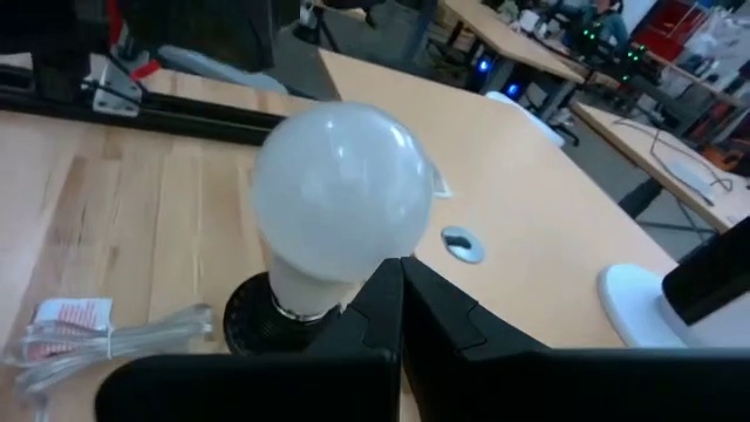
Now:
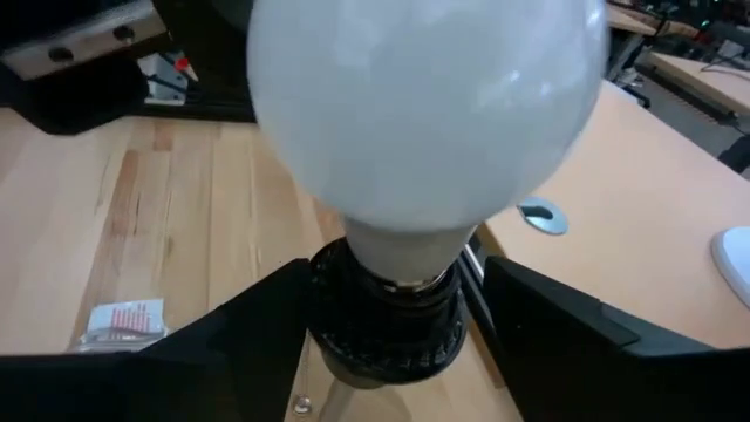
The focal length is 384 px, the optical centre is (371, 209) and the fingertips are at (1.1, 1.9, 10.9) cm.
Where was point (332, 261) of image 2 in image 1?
[253, 291]
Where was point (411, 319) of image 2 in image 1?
[298, 338]
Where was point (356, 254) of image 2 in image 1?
[273, 287]
